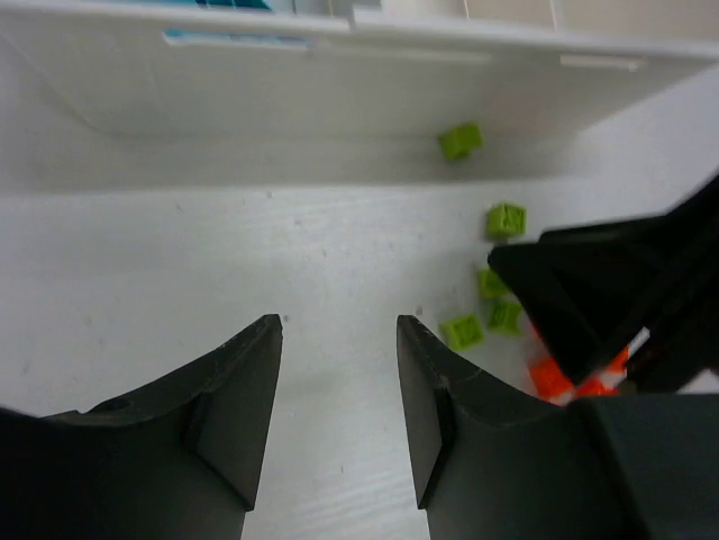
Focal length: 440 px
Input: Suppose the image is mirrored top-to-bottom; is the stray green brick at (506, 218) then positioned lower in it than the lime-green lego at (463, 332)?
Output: Yes
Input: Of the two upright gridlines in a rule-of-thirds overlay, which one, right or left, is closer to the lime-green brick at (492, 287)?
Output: Right
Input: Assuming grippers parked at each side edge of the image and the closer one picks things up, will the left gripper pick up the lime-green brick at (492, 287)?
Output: No
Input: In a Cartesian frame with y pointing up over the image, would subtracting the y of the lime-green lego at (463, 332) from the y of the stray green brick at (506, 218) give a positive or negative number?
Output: Positive
